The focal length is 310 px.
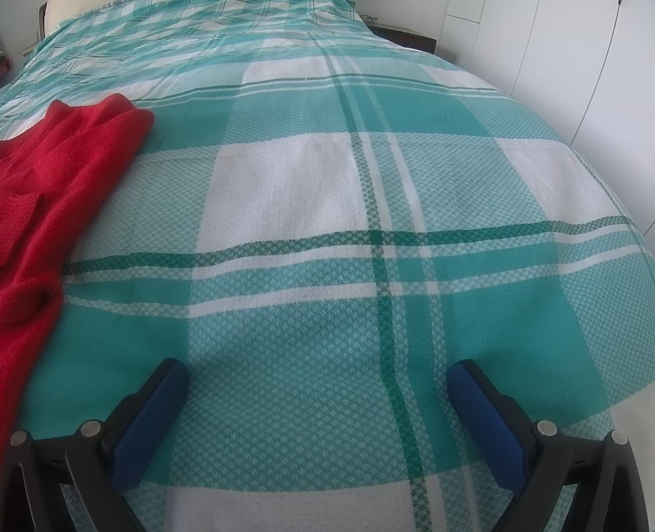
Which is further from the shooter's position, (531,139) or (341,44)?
(341,44)

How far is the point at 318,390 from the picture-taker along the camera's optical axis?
0.298 feet

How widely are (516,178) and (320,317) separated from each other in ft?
0.442

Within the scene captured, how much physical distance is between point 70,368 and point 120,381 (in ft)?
0.083

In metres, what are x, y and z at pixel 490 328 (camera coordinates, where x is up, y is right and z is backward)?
(-0.023, 0.062, -0.104)

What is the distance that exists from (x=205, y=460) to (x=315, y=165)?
0.449 feet

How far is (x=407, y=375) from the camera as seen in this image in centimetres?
9.6

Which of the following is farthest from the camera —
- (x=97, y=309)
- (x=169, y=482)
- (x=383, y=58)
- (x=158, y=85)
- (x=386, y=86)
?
(x=383, y=58)

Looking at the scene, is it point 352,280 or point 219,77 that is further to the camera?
point 219,77

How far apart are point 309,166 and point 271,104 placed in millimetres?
80

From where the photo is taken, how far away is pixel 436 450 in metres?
0.081

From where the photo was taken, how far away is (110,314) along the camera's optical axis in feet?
0.333

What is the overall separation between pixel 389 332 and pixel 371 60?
0.920 ft

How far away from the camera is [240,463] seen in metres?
0.077

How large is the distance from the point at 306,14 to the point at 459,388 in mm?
1156

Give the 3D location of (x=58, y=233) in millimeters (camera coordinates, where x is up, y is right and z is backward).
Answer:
(17, -129, -105)

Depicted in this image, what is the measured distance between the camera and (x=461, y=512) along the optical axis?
6.7 cm

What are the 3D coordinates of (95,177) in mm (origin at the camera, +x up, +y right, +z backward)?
(49, -125, -126)

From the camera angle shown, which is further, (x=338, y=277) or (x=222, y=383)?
(x=338, y=277)

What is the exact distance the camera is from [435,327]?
0.105m

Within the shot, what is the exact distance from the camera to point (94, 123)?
147 mm

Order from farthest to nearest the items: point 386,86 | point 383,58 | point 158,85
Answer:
point 383,58 → point 158,85 → point 386,86

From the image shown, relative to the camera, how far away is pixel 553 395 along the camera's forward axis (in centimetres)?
8.6
